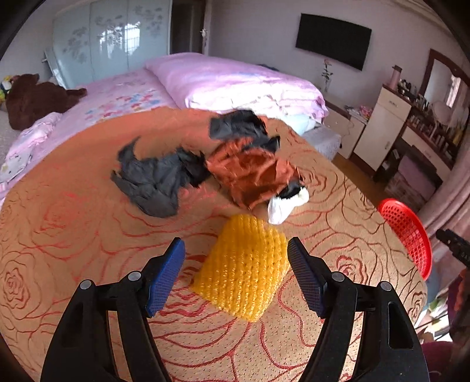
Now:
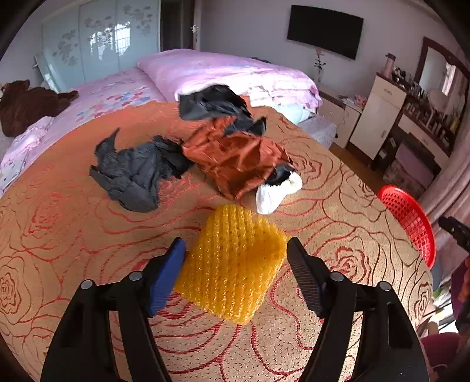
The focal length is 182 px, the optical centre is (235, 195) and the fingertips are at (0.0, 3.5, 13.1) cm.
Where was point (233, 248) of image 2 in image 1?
[247, 254]
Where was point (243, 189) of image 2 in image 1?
[256, 200]
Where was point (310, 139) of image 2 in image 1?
[316, 152]
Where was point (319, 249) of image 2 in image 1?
[321, 256]
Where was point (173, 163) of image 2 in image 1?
[191, 173]
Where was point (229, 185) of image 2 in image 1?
[243, 196]
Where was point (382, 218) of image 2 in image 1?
[381, 230]
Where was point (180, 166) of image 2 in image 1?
[197, 176]
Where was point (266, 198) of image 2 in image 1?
[276, 210]
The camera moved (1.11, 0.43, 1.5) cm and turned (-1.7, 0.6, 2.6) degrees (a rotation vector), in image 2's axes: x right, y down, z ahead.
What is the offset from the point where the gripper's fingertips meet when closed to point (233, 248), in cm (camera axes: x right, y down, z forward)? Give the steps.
Match in image 1: (247, 254)
Lens distortion: small
Corrected for the turn = (247, 254) rotated by (1.7, -0.6, -2.6) degrees = (248, 247)
Parallax in x = 248 - 233 = 15 px
Pixels from centre = 248 - 235 = 13 px
Depth = (focal length * move right - pixels from centre * move ahead) / parallax = (182 * 1.11 - 13 * 1.5) / 15 = (202.02 - 19.5) / 15 = 182.52 / 15 = 12.2 cm
Right of the camera = (x - centre x) * depth / focal length = (233 - 235) * 12.2 / 182 = -0.1 cm
Down from the camera = (y - centre y) * depth / focal length = (248 - 195) * 12.2 / 182 = 3.6 cm
From the fingertips = (right, down, depth) - fingertips = (-0.1, 3.6, 12.2) - (0.0, 3.5, 13.1) = (-0.1, 0.1, -0.9) cm
Between the fingers? yes
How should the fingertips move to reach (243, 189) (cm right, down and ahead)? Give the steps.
Match in image 1: (256, 200)
Lens distortion: too large to triangulate
Depth ≈ 14.6 cm
Right of the camera = (x - centre x) * depth / focal length = (243 - 235) * 14.6 / 182 = 0.6 cm
Down from the camera = (y - centre y) * depth / focal length = (189 - 195) * 14.6 / 182 = -0.5 cm
From the fingertips = (right, down, depth) - fingertips = (0.6, -0.5, 14.6) - (0.0, 3.5, 13.1) = (0.6, -4.0, 1.5) cm
Between the fingers? no
